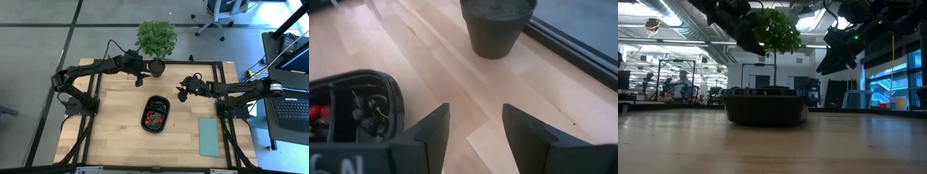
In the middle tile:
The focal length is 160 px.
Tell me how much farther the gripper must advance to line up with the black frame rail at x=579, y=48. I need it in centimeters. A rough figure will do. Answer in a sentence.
Along the tool axis, the black frame rail at x=579, y=48 sits beyond the tool tip by 21 centimeters.

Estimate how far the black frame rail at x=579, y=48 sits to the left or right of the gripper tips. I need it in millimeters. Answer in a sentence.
The arm's lateral step to align the jaws with the black frame rail at x=579, y=48 is 208 millimeters right.

